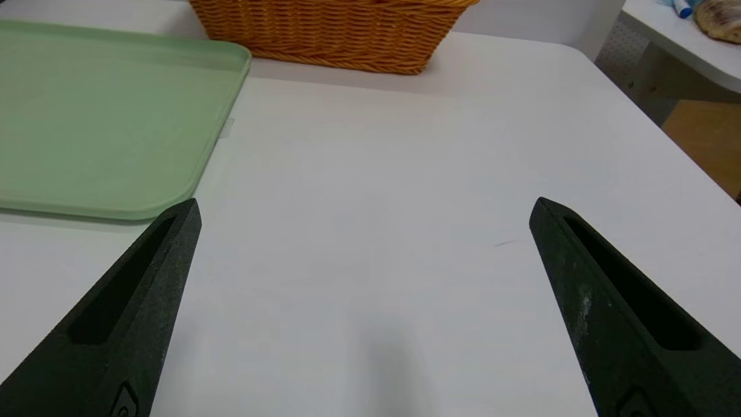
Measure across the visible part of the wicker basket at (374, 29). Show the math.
True size ≈ 23.8 cm
Opposite edges: (206, 30), (449, 30)
Size in pixels = 449 − 206 = 243 px
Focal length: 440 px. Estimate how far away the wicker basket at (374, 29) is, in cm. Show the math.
Distance = focal length × true size ÷ size in pixels = 440 × 23.8 ÷ 243 = 43.1 cm
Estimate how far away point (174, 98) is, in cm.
36.8
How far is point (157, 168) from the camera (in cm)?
29.6
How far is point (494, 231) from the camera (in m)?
0.282
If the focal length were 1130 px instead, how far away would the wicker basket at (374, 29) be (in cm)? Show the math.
Distance = focal length × true size ÷ size in pixels = 1130 × 23.8 ÷ 243 = 110.7 cm
